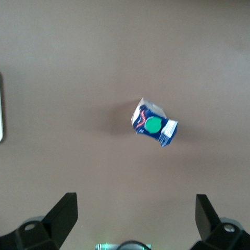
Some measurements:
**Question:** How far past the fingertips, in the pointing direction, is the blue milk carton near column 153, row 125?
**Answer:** 10.4 in

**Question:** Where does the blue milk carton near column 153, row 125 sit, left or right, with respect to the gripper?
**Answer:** Right

